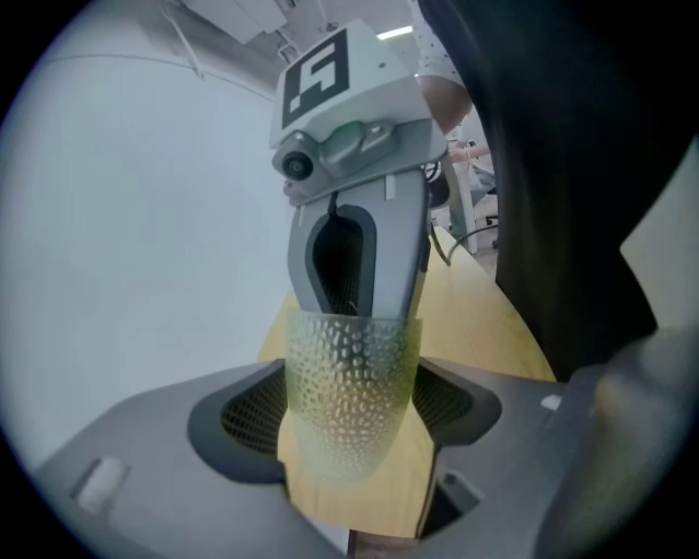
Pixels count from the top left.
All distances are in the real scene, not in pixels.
How far from the spot at (384, 376) is the spot at (217, 263)?
approx. 55 centimeters
distance from camera to the spot at (290, 151)?
approx. 8 centimeters
Estimate the distance that separates the spot at (290, 151) and the spot at (349, 400).
approx. 14 centimeters
